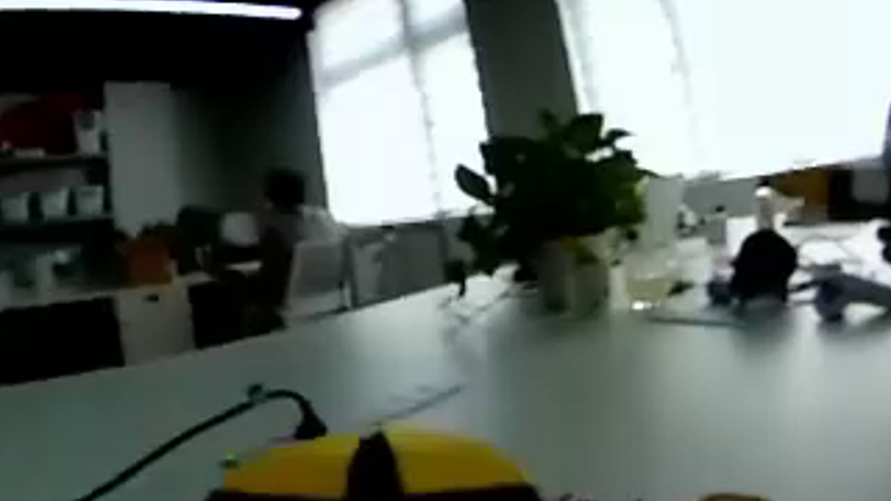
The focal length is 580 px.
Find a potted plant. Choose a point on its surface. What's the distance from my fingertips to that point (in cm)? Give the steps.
Where the fingertips would meet: at (364, 400), depth ~ 12.4 cm
Potted plant: at (561, 196), depth ~ 102.3 cm
Forward = object depth - fingertip depth = 102.3 - 12.4 = 89.9 cm
Right of the fingertips ~ 33.8 cm
Down from the fingertips ~ -1.3 cm
Distance = sqrt(forward**2 + right**2 + down**2) = sqrt(89.9**2 + 33.8**2 + (-1.3)**2) = 96.1 cm
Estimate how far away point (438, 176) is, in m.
3.64
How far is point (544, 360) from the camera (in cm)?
71.9
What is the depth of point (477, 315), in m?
1.08
